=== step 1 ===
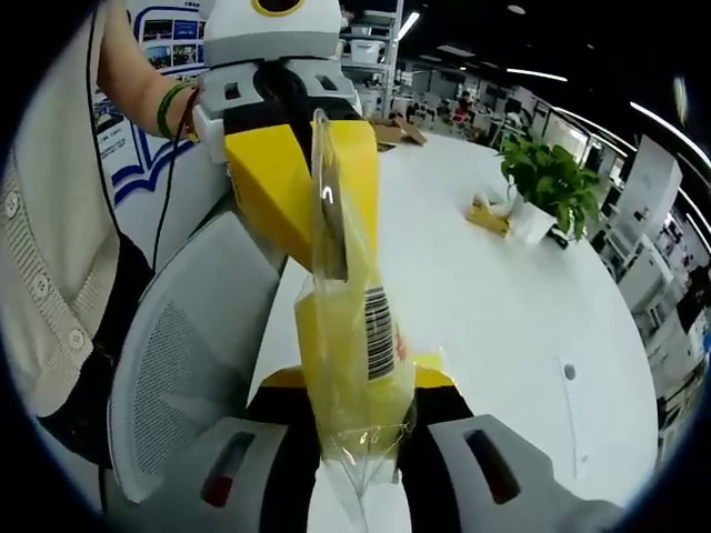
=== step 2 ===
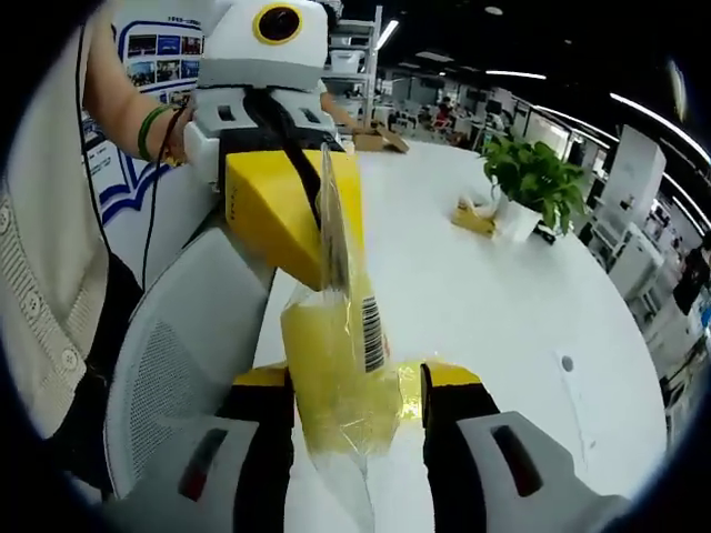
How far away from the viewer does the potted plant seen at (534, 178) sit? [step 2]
439 millimeters
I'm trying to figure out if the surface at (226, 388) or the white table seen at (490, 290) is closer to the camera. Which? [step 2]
the surface at (226, 388)
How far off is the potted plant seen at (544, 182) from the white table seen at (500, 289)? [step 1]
289 millimeters
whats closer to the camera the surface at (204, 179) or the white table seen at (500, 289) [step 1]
the white table seen at (500, 289)
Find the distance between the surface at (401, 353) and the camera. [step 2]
350 millimeters
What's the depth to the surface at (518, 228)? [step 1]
580 millimeters
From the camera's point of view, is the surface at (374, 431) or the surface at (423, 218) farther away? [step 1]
the surface at (423, 218)
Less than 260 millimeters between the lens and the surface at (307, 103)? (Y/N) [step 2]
Y
